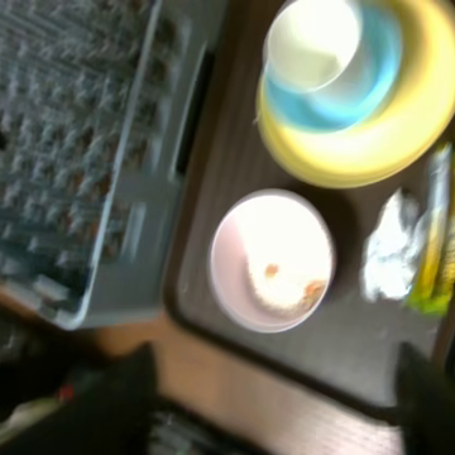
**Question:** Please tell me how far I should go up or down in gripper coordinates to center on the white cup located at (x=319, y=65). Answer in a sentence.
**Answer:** The TCP, moving up or down in the tool frame to center on the white cup located at (x=319, y=65), needs to go 54 mm up.

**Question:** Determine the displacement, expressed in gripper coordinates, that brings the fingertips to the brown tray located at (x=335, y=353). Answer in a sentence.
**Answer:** You'd move 56 mm right, 188 mm down and 219 mm forward.

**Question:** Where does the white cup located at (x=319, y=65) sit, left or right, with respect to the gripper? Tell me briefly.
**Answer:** right

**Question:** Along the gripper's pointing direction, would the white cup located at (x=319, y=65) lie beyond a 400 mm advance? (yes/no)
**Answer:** no

